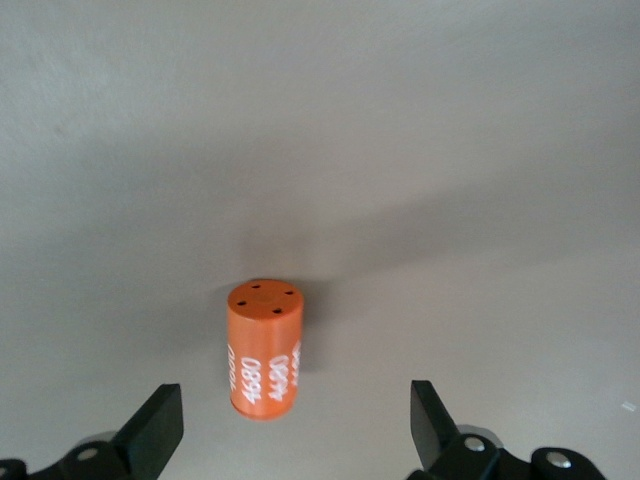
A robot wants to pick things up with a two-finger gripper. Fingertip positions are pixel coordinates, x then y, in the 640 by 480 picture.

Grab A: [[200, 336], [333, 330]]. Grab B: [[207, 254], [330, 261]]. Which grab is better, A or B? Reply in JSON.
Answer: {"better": "A", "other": "misses"}

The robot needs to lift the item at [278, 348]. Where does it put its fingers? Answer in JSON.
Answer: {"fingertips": [[217, 338], [315, 339]]}

